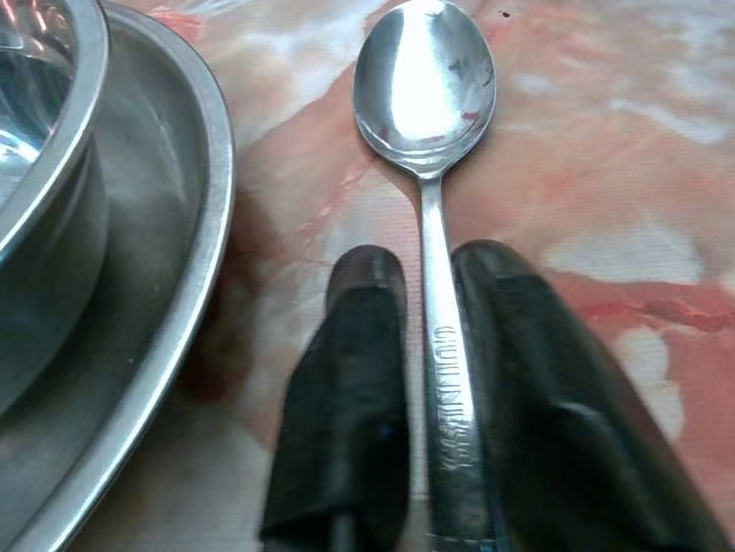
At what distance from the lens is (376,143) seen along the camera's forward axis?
11.8cm

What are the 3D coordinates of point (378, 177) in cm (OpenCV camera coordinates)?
(0.4, -2.5, 12.5)

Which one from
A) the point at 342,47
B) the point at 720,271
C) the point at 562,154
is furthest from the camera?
the point at 342,47

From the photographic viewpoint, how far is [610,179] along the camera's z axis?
12.0cm

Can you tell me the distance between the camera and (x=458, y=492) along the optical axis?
78 millimetres

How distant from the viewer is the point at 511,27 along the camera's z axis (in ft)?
0.500

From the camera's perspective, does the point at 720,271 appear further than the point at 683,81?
No

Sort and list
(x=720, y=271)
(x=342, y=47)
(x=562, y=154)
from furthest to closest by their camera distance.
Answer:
(x=342, y=47) > (x=562, y=154) > (x=720, y=271)

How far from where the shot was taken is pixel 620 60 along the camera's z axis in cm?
13.9

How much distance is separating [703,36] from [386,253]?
12.4cm

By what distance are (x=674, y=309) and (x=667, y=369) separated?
0.014m

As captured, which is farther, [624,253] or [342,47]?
[342,47]

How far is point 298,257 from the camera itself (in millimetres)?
116

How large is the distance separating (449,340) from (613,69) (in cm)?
10.4

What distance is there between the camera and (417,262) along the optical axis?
4.25 inches

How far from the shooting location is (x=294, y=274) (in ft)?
0.373

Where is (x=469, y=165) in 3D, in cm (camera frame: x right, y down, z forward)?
(2.6, -2.7, 11.7)

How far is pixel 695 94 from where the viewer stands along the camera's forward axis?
0.128m

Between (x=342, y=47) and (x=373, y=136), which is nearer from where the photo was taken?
(x=373, y=136)

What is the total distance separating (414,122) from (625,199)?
0.188 feet

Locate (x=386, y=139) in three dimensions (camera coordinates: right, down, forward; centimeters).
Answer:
(0.6, -3.5, 12.1)

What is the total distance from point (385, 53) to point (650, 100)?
7.7 cm

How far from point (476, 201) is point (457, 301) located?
0.034 m
